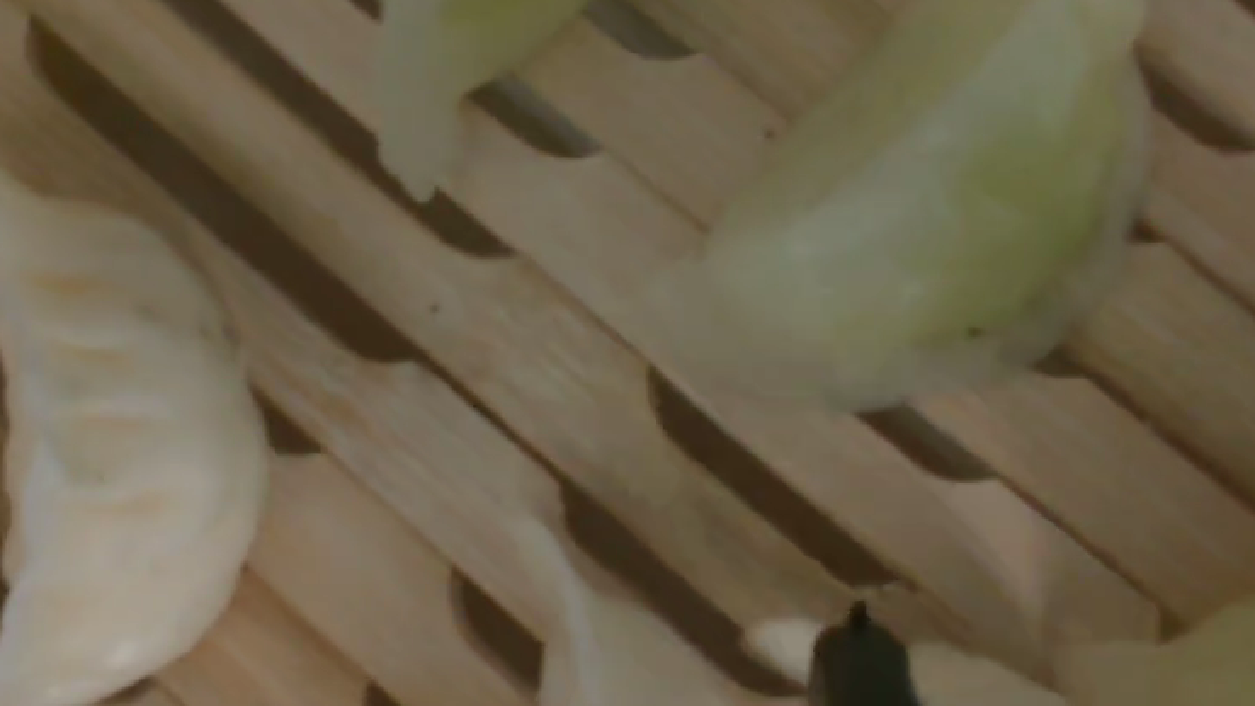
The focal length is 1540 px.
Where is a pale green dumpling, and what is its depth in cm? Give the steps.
Pixel: (905, 264)
Edges: (773, 395), (1143, 3)
Size in pixels = √((1143 - 773)² + (395 - 3)²) = 539 px
Physical size ≈ 4.9 cm
Distance = focal length · physical size / size in pixels = 1540 · 4.9 / 539 = 14.0 cm
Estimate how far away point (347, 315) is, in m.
0.157
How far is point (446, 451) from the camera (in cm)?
15.5
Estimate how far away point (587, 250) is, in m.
0.154
